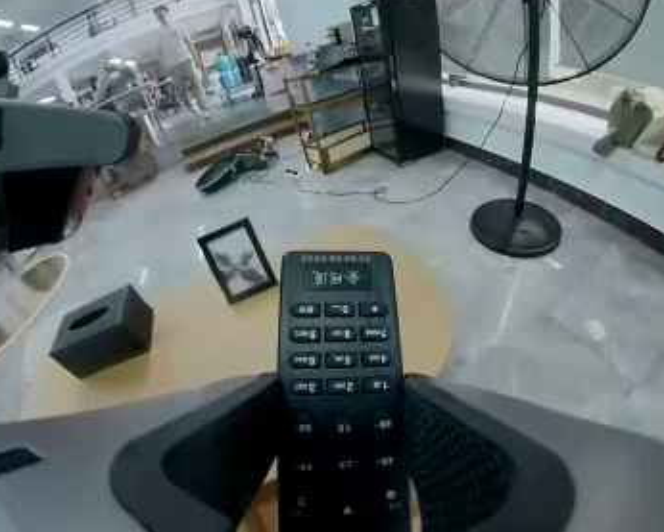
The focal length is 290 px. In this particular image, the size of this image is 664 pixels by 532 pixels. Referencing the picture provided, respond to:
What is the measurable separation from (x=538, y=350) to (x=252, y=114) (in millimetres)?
3771

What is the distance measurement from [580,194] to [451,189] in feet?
2.324

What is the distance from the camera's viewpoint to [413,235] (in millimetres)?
1345

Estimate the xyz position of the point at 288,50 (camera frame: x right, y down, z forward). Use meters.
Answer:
(-0.754, -3.501, 3.936)

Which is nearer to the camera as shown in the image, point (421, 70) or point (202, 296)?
point (202, 296)

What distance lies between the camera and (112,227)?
2.316m

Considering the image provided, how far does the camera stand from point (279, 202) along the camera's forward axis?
6.192 feet

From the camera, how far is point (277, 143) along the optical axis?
9.523ft

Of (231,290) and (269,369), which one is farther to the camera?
(231,290)

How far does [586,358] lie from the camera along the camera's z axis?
28.44 inches

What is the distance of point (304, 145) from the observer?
209.8cm

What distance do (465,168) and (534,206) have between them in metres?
0.612

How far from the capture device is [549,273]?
3.235 ft

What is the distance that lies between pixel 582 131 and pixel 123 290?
1799mm

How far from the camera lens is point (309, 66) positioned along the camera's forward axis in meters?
1.750

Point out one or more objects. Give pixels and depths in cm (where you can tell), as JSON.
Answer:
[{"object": "black tissue box", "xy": [102, 331], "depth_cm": 49.2}, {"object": "oval wooden table", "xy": [162, 338], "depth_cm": 57.5}, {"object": "black remote control", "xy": [338, 442]}]

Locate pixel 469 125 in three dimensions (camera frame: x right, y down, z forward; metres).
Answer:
(0.908, -0.911, 1.637)

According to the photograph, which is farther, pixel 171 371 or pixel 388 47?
pixel 388 47
